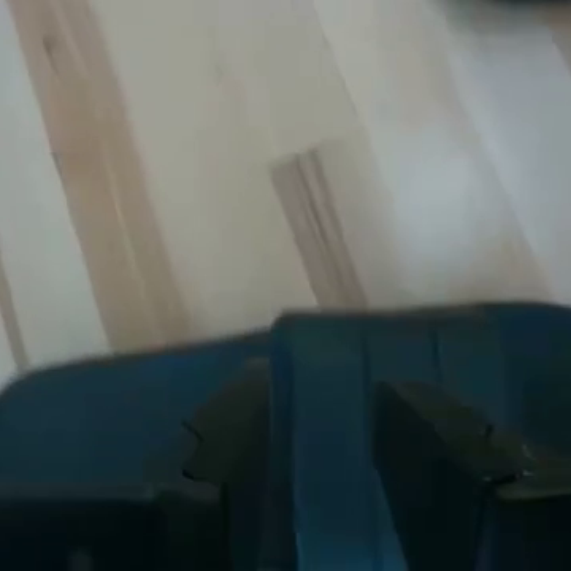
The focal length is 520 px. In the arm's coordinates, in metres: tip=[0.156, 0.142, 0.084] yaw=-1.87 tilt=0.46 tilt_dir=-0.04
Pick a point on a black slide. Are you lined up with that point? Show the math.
Black slide: pixel (316, 381)
Going straight down, the gripper lands at: (326, 364)
Gap right in the picture ≈ -0.003 m
Gap up in the picture ≈ -0.005 m
Picture right, in the arm's axes = (cos(yaw), sin(yaw)) = (cos(-1.87), sin(-1.87)) = (-0.295, -0.956)
Picture up, in the arm's axes = (-sin(yaw), cos(yaw)) = (0.956, -0.295)
Move = gap right × picture right + gap up × picture up = -0.003 × (-0.295, -0.956) + (-0.005) × (0.956, -0.295) = (-0.004, 0.004) m
New position = tip + move = (0.156, 0.142) + (-0.004, 0.004) = (0.152, 0.146) m
Distance to move = √((-0.004)² + 0.004²) = 0.006 m
Lined up (within 0.02 m)? 0.006 < 0.02, so yes
